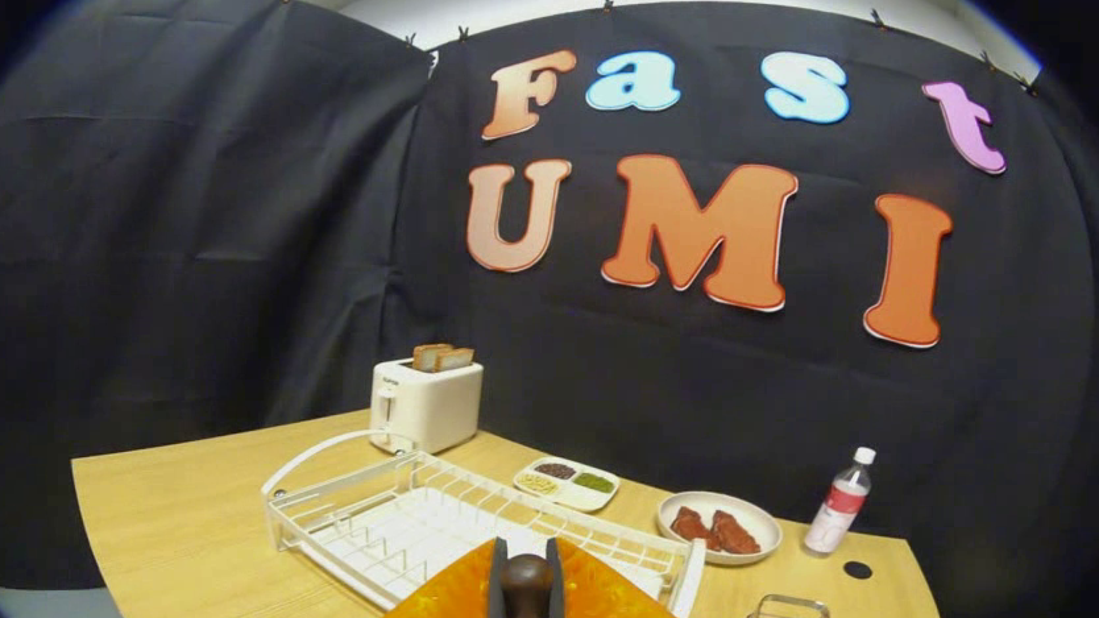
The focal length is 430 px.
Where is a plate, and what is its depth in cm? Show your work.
Pixel: (555, 488)
Edge pixels: (522, 469), (612, 497)
Size in pixels = √((612 − 522)² + (497 − 469)²) = 94 px
Real size ≈ 14.7 cm
Depth = focal length × real size ÷ size in pixels = 430 × 14.7 ÷ 94 = 67.2 cm
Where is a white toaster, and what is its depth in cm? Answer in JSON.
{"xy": [426, 405], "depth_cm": 63.0}
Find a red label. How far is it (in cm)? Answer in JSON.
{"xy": [842, 501], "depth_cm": 44.6}
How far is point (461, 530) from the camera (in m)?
0.468
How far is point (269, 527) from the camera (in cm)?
36.4
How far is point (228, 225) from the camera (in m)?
0.762
